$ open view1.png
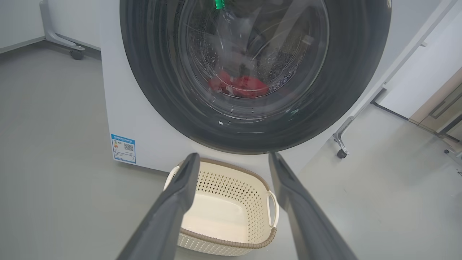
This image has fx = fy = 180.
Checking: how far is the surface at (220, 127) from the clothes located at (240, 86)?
about 133 millimeters

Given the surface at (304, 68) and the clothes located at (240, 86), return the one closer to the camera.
the surface at (304, 68)

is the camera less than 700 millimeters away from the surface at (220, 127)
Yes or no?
yes

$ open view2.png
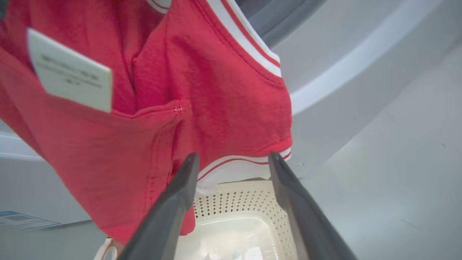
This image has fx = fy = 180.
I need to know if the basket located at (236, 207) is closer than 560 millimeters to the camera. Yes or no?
yes

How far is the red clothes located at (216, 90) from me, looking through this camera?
about 120 millimeters

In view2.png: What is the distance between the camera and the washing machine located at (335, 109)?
about 199 millimeters

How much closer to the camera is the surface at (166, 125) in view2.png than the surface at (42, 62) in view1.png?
656 millimeters

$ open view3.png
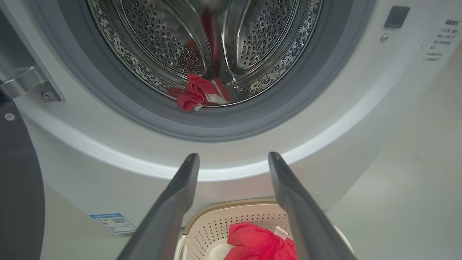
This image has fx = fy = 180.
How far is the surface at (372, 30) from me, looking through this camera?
about 177 millimeters

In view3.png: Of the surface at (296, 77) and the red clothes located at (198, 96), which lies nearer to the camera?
the surface at (296, 77)

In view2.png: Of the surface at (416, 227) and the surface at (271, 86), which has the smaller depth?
the surface at (271, 86)

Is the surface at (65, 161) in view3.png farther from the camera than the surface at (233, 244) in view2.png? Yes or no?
no

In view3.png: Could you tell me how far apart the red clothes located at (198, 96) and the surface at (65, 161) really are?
about 203 millimeters

